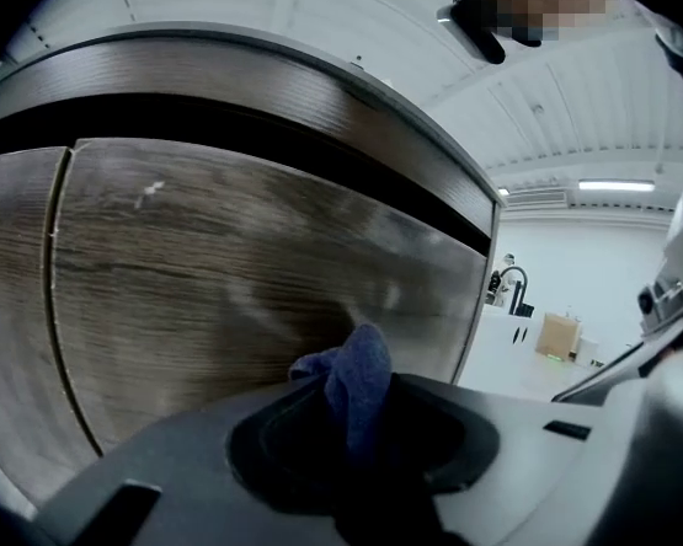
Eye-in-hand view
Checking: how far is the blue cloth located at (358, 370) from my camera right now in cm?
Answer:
7.8
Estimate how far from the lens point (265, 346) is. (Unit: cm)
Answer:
9.9
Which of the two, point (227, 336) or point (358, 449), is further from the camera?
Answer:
point (227, 336)
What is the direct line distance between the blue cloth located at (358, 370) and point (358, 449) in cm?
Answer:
3.9
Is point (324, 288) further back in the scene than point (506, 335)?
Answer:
no
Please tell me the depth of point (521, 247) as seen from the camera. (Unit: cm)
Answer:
295.9
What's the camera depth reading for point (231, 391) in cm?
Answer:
9.2
